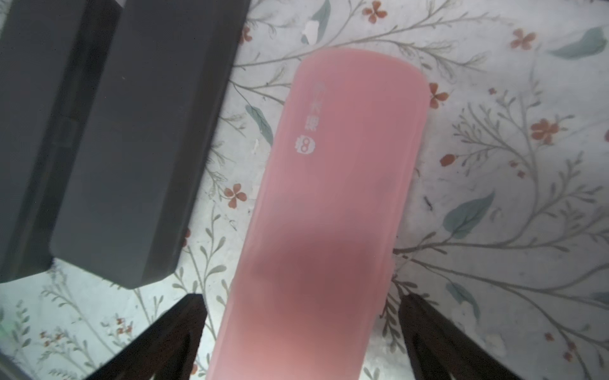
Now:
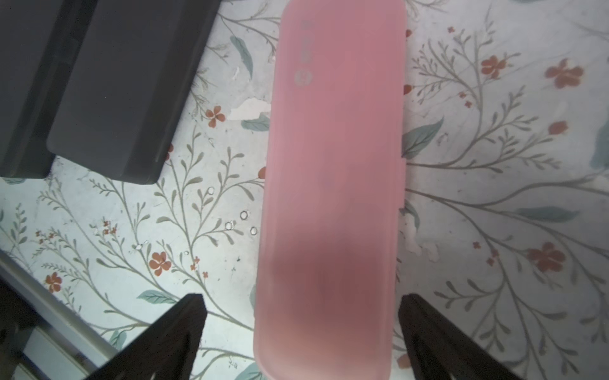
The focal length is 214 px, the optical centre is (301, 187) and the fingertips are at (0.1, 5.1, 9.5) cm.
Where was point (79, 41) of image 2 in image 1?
[79, 121]
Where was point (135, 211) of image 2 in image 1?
[152, 306]
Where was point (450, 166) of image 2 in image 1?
[508, 246]
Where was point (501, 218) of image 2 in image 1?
[574, 305]
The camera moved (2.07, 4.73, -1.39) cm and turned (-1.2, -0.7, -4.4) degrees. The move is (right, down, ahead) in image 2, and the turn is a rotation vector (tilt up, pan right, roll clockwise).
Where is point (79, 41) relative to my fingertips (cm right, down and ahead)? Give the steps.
In image 1: (79, 121)
Lens distortion: small, but non-square pixels can throw off triangulation
Estimated depth ~ 16.6 cm
Right of the camera ~ -17.4 cm
Down from the camera ~ -10.6 cm
Offset = (right, down, depth) - fingertips = (-17.4, -10.6, 16.6) - (0.1, 5.1, 9.5) = (-17.5, -15.7, 7.1) cm
Between the fingers? no
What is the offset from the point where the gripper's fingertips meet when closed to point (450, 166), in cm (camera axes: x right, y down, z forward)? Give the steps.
In image 1: (508, 246)
Lens distortion: small
Corrected for the turn = (508, 246) rotated by (1.2, 0.7, 4.4) degrees = (507, 258)
Parallax in y = 258 - 166 = 92 px
Pixels from centre = 258 - 187 = 71 px
Depth = (focal length * move down - pixels from centre * move ahead) / parallax = (214 * 4.73 - 71 * (-1.39)) / 92 = (1012.22 - (-98.69)) / 92 = 1110.91 / 92 = 12.1 cm
Right of the camera = (x - centre x) * depth / focal length = (450 - 301) * 12.1 / 214 = 8.4 cm
Down from the camera = (y - centre y) * depth / focal length = (166 - 187) * 12.1 / 214 = -1.2 cm
Offset = (right, down, depth) - fingertips = (8.4, -1.2, 12.1) - (0.1, 5.1, 9.5) = (8.3, -6.3, 2.6) cm
Between the fingers? no
